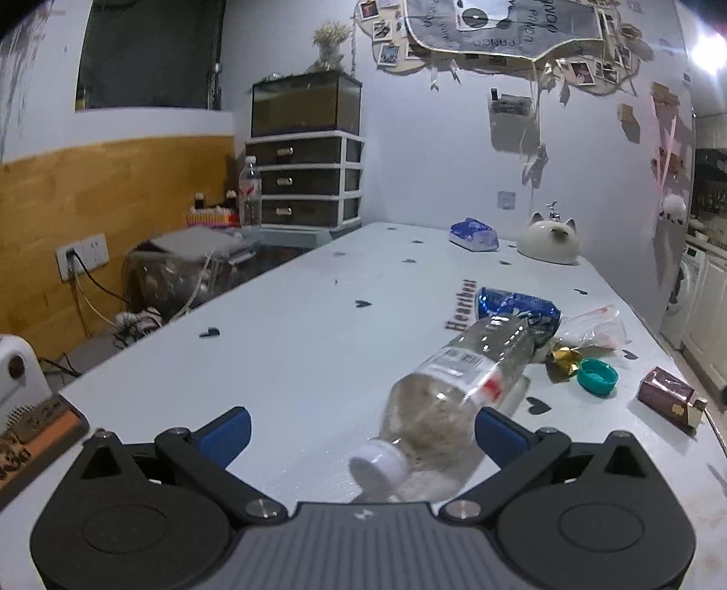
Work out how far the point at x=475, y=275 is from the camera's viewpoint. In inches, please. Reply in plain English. Looking through the camera, the point at x=475, y=275 is about 25.0 inches away.
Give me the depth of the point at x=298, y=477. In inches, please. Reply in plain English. The point at x=298, y=477 sits 8.4 inches from the camera.
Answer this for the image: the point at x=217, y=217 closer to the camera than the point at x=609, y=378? No
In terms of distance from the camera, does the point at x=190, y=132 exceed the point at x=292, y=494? Yes
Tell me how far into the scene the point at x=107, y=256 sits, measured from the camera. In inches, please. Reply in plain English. The estimated depth of the point at x=107, y=256 from the camera is 30.0 inches.
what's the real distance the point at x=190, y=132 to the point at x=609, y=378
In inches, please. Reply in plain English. distance from the point at x=190, y=132 to the point at x=609, y=378 is roughly 52.0 inches
